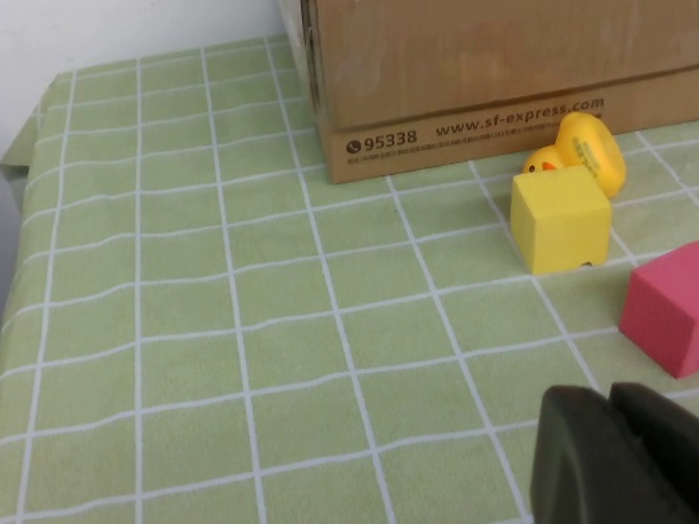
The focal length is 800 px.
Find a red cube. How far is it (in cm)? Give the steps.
Pixel: (668, 310)
Edges: (666, 254), (666, 370)
Size in pixels = 370 - 254 = 116 px
Real size ≈ 5.0 cm
Distance from the camera = focal length × real size / size in pixels = 800 × 5.0 / 116 = 34.5 cm
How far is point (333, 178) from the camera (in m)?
0.473
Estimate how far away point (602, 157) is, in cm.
41.4
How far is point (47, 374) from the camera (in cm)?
38.9
